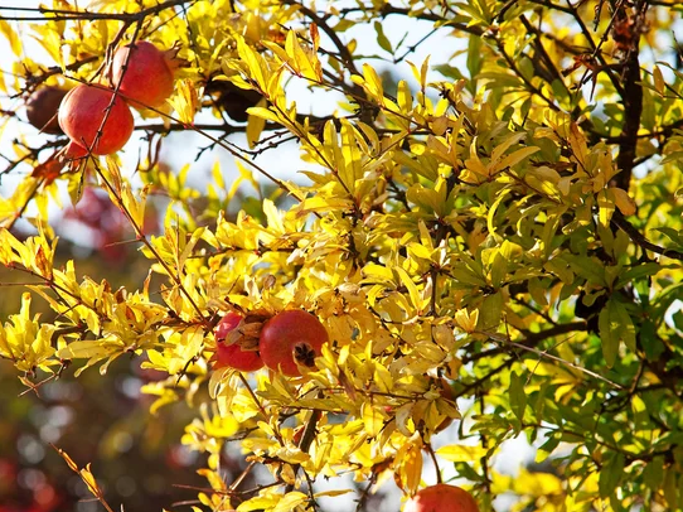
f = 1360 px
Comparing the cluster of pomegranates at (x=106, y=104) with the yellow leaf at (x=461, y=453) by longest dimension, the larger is the cluster of pomegranates.
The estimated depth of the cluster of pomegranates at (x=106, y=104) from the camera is 1.22m.
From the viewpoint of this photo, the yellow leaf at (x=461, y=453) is 1.32m away.
